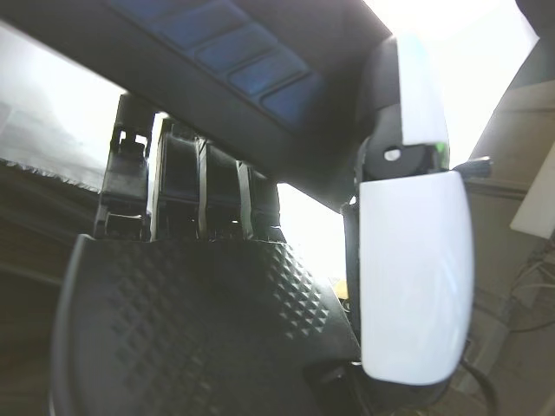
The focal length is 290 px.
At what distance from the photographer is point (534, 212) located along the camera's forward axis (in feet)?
5.221

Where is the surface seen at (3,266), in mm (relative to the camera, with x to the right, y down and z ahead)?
(-474, 63, 467)

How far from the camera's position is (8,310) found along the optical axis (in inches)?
18.63

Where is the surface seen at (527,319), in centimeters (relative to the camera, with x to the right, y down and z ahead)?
(147.9, 55.6, 172.3)

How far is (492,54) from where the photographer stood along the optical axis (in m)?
0.594

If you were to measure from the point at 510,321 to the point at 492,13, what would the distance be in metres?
1.829

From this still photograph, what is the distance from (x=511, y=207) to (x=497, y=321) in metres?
0.666

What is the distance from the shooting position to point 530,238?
156.9 centimetres

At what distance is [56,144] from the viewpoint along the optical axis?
336 mm

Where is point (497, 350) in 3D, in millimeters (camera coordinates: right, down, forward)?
(1260, 729, 1686)

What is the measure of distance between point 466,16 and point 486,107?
0.218 metres

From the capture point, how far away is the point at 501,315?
5.455 ft

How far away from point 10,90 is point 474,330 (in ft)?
6.969

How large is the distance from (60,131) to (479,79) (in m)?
0.763

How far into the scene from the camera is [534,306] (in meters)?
1.728

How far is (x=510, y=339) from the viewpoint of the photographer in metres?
1.721

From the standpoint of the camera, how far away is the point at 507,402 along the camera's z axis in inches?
63.70
